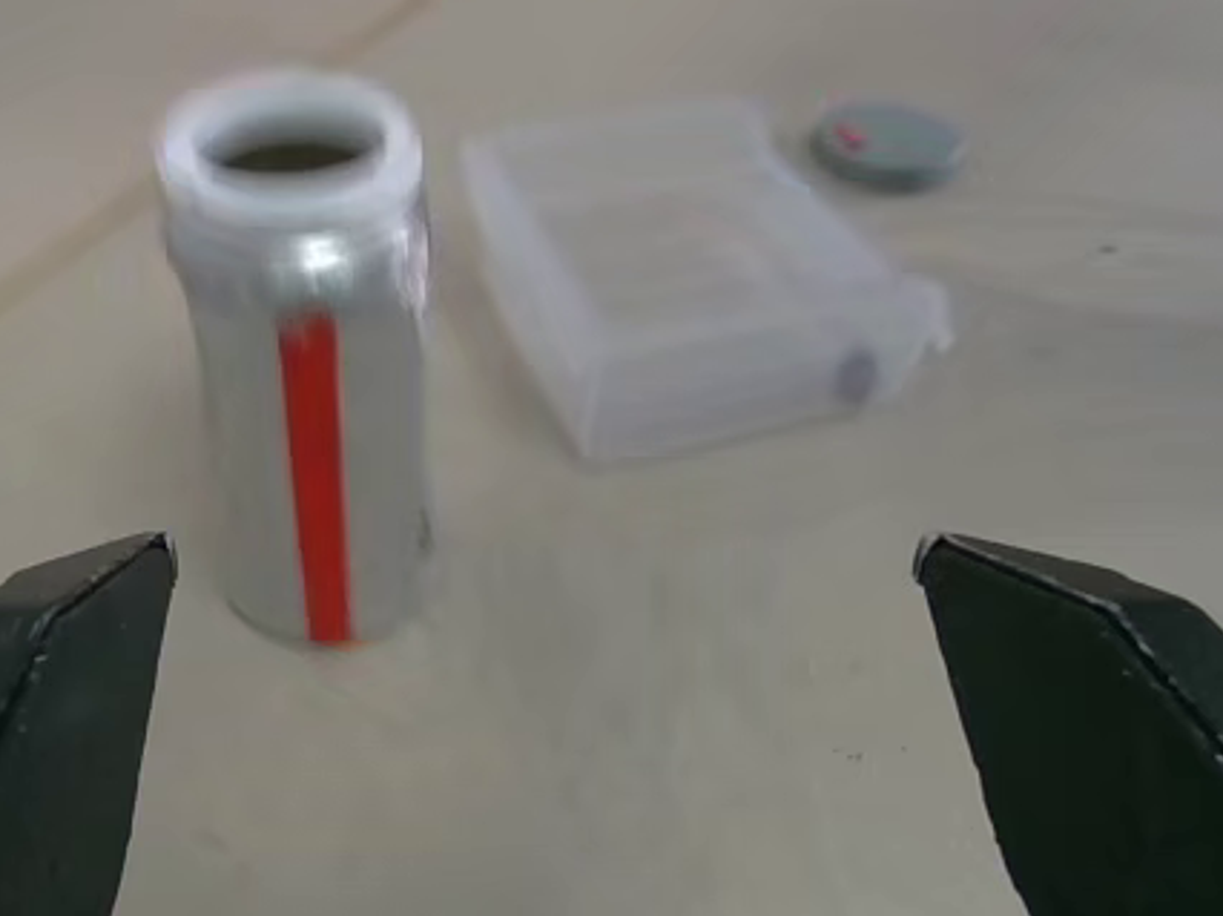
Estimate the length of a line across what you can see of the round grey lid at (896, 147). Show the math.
Real size ≈ 5.0 cm
Opposite edges: (817, 132), (963, 161)
Size in the image = sqrt((963 - 817)^2 + (161 - 132)^2) = 149 px
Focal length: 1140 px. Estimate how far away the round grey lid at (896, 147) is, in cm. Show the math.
Depth = focal length * real size / size in the image = 1140 * 5.0 / 149 = 38.3 cm
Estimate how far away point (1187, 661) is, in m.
0.07
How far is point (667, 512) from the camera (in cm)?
26.7
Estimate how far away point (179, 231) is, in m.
0.19
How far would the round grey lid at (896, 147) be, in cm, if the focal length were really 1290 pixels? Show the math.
Depth = focal length * real size / size in the image = 1290 * 5.0 / 149 = 43.3 cm
